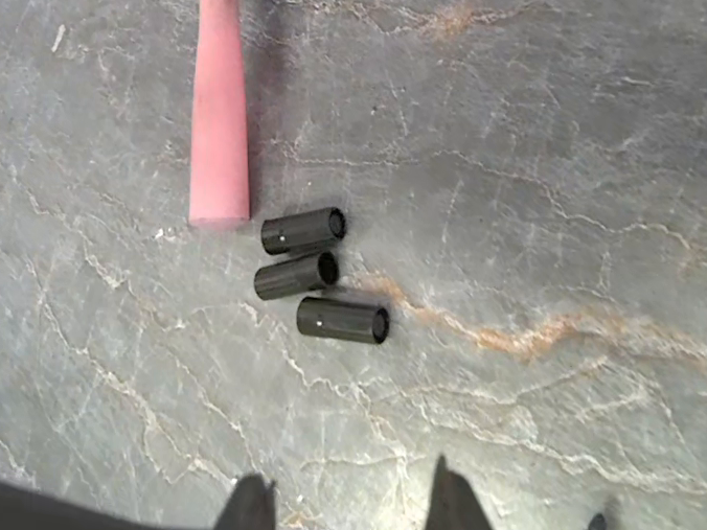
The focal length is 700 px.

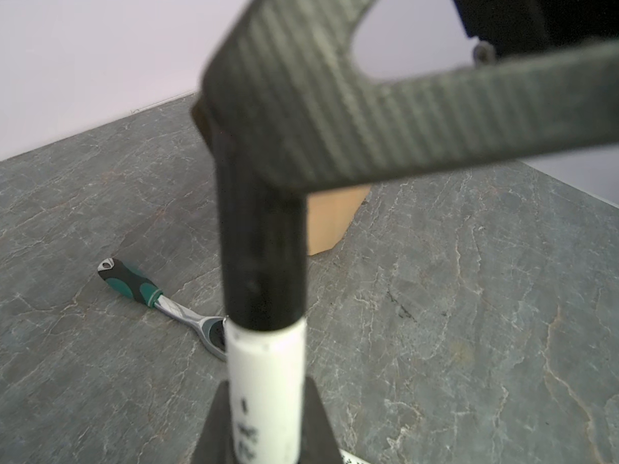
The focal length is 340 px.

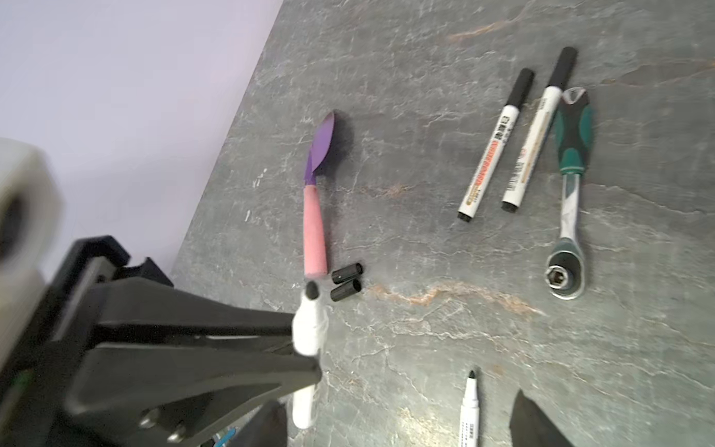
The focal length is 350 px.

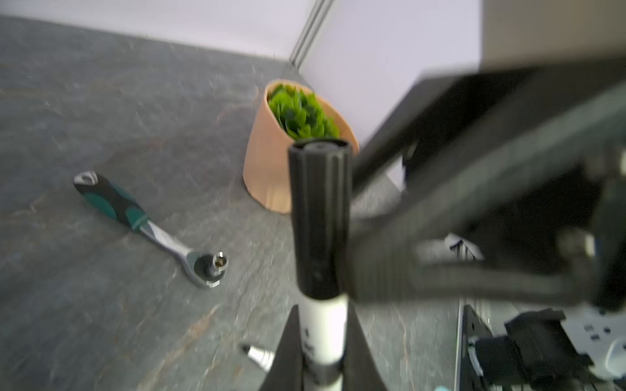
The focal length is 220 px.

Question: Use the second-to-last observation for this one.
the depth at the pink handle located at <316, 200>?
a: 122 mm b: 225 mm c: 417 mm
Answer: c: 417 mm

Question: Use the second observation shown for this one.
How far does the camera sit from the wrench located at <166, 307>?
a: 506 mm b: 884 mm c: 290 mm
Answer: c: 290 mm

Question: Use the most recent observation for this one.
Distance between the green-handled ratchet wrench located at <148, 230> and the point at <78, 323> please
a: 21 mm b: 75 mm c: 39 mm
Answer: b: 75 mm

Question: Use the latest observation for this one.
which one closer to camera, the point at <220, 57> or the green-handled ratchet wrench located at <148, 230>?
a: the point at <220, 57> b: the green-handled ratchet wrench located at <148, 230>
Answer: b: the green-handled ratchet wrench located at <148, 230>

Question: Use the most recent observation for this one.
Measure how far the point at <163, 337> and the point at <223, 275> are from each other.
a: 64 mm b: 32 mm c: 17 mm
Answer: a: 64 mm

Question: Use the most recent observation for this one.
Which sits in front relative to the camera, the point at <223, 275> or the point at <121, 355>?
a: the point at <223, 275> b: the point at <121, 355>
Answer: b: the point at <121, 355>

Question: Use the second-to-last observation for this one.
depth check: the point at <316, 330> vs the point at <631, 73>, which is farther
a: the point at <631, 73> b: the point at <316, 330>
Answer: a: the point at <631, 73>

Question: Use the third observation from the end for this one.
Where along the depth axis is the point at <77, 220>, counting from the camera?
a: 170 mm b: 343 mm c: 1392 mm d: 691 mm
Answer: b: 343 mm

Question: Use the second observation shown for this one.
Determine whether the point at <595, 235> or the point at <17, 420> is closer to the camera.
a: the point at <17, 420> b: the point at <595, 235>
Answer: a: the point at <17, 420>

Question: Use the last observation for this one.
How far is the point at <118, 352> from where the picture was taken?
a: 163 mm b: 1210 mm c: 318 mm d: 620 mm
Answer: a: 163 mm

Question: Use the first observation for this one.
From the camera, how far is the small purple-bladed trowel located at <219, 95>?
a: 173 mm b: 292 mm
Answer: b: 292 mm

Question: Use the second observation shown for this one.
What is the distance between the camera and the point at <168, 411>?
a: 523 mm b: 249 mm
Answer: b: 249 mm

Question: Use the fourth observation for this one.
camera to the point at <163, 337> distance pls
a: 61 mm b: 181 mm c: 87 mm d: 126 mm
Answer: b: 181 mm

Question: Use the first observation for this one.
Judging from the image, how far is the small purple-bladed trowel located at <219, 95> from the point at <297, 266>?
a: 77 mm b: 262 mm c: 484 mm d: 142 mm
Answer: a: 77 mm

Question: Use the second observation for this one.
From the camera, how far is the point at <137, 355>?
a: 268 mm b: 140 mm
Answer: a: 268 mm

